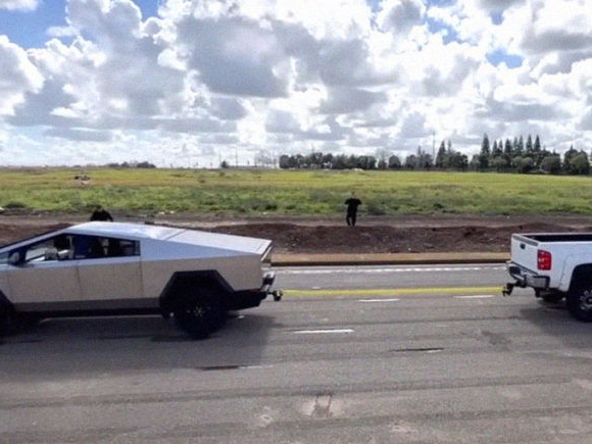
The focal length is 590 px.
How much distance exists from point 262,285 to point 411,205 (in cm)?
2499

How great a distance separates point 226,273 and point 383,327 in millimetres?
2524

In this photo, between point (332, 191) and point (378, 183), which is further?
point (378, 183)

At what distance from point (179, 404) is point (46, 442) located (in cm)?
125

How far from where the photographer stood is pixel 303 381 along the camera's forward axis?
6.64 m

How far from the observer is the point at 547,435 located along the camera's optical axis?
4.96m

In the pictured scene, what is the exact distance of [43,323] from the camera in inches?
387

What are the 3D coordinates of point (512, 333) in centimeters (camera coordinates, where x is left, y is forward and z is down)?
(-317, 841, 163)

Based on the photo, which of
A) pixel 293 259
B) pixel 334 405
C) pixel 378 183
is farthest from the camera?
pixel 378 183

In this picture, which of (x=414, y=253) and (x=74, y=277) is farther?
(x=414, y=253)

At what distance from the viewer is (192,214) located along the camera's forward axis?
27.8 m

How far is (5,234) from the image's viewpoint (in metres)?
21.3

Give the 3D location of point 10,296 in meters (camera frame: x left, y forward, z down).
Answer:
(3.88, 8.51, 1.03)

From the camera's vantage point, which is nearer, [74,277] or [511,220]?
[74,277]

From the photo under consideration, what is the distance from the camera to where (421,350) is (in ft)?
25.2

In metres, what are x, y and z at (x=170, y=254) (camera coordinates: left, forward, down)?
(1.71, 8.42, 0.46)

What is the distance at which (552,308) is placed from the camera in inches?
388

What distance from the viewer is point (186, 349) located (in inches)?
317

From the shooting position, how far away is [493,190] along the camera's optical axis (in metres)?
50.2

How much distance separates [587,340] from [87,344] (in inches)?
274

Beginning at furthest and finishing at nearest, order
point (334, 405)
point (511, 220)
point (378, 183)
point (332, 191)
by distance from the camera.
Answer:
point (378, 183)
point (332, 191)
point (511, 220)
point (334, 405)

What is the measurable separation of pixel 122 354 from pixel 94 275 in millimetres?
1239

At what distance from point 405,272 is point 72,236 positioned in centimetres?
857
